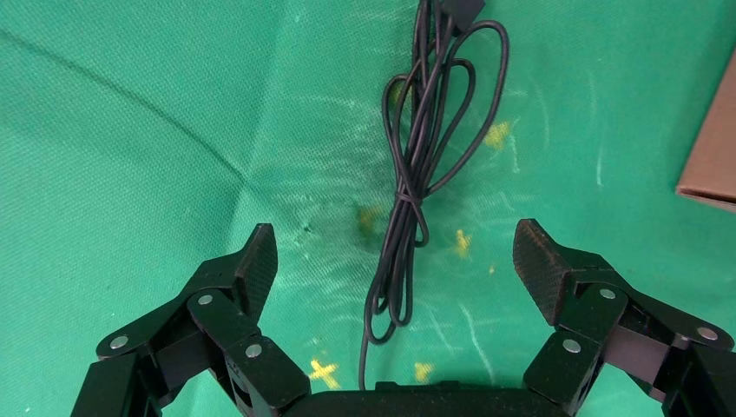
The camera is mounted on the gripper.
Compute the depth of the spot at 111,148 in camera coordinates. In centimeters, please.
The depth is 15.7 cm.
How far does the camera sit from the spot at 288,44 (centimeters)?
Approximately 16.3 cm.
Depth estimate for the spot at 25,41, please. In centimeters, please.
14.1 cm, roughly.
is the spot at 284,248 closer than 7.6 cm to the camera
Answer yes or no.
no
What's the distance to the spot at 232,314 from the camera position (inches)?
Approximately 3.7 in.
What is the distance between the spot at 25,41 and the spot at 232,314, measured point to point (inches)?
About 5.5 in apart.
